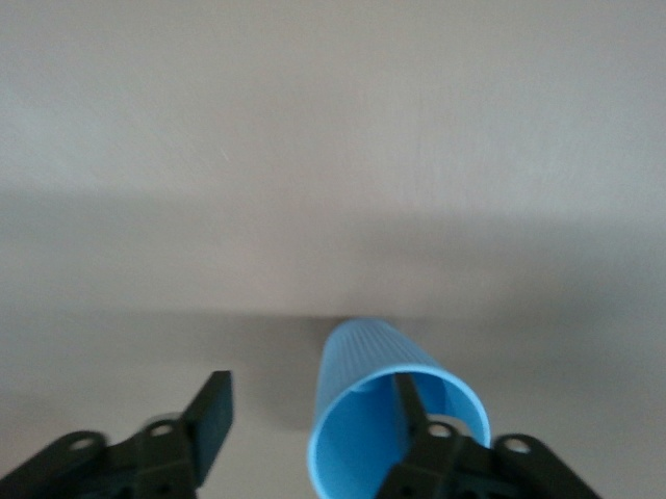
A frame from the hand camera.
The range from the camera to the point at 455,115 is 10.1 in.
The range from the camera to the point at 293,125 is 9.8 in.
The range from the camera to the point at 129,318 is 10.2 in.
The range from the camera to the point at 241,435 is 10.9 in.
